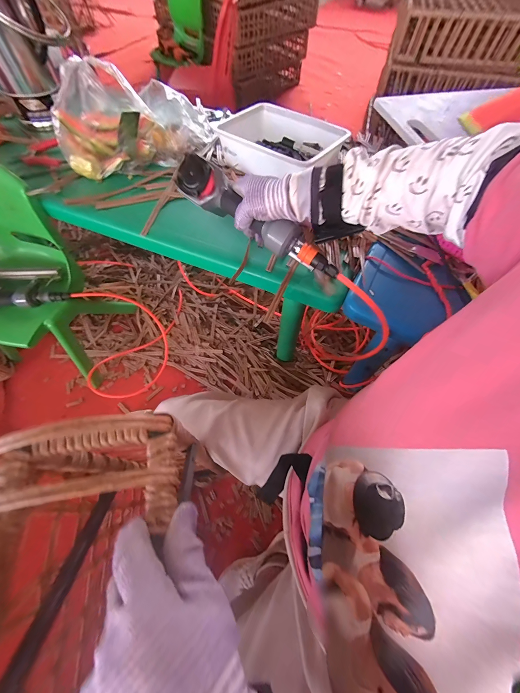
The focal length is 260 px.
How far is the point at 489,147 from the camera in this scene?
0.229 m

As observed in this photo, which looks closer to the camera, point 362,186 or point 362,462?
point 362,462

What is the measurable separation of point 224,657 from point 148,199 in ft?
2.342

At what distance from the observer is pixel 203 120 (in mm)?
721

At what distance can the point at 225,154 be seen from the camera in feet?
2.108

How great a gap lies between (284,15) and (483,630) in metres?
2.834

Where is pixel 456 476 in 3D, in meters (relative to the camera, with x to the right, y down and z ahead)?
(0.112, 0.074, 0.147)

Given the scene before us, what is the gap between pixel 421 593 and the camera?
143mm

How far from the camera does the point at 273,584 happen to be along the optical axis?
0.402 m

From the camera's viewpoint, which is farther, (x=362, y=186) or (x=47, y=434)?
(x=362, y=186)

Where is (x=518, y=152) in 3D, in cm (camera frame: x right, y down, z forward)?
(20.4, -15.3, 20.4)

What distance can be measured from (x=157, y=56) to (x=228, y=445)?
2447 millimetres

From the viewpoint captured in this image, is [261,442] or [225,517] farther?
[225,517]

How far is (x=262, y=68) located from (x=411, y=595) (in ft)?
8.824

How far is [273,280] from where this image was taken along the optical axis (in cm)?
49.8

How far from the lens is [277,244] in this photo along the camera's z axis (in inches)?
15.40

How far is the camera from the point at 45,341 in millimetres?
954

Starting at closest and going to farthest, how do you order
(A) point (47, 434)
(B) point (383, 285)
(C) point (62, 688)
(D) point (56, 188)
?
(A) point (47, 434)
(C) point (62, 688)
(B) point (383, 285)
(D) point (56, 188)

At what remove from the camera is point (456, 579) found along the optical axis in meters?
0.131

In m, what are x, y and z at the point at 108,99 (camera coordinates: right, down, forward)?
(-0.330, -0.538, 0.563)

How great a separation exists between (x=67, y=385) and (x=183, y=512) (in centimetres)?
93.8

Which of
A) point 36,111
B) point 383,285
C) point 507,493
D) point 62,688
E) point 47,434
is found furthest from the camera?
point 36,111

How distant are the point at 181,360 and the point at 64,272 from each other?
42.7cm
